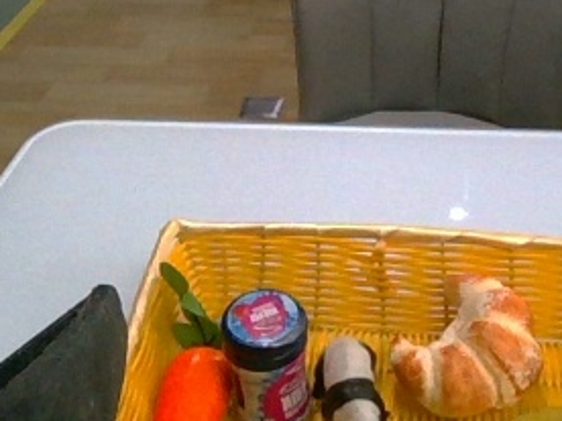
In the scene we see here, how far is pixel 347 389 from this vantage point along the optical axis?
18.25 inches

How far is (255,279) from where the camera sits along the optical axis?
1.814 feet

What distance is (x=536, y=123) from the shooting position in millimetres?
1113

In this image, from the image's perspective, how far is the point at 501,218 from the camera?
67.6 cm

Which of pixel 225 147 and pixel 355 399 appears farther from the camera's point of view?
pixel 225 147

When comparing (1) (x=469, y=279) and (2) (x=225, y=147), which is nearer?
(1) (x=469, y=279)

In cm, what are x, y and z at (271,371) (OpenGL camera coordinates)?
(-0.4, -8.7, -45.1)

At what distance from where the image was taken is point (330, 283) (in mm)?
549

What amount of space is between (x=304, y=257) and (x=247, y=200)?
187 mm

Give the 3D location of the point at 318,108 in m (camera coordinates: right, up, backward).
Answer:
(0.056, 0.147, -1.166)

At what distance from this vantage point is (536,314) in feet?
1.76

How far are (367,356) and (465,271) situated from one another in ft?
0.32

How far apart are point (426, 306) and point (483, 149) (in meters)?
0.28

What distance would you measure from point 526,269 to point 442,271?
5.6cm

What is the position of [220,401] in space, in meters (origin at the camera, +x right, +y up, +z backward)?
(-0.033, -0.108, -0.476)

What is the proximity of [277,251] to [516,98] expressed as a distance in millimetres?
691

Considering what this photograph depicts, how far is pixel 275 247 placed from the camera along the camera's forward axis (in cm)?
54.7

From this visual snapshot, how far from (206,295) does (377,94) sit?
0.71 meters

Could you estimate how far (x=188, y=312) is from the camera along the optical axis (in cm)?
49.9

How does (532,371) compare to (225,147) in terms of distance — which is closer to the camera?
(532,371)

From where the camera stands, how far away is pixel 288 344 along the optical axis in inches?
17.58
